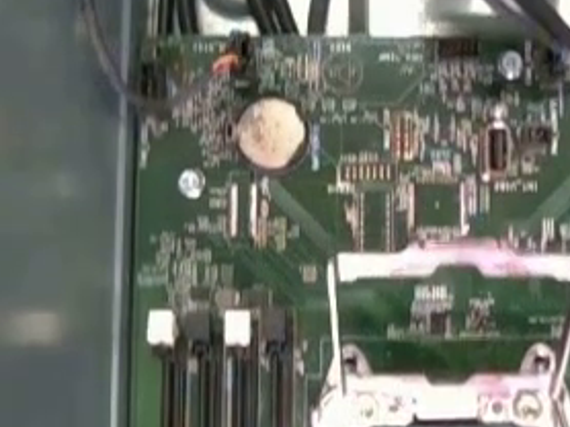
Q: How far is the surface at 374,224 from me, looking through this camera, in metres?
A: Approximately 0.240 m.
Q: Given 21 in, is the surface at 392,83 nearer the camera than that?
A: yes
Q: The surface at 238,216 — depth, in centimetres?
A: About 24.5 cm from the camera.
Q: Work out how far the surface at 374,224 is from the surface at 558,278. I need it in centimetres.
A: The distance is about 5.7 cm.
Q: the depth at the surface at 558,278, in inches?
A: 9.1 in from the camera.
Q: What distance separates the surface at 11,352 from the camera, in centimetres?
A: Maybe 18.0 cm.
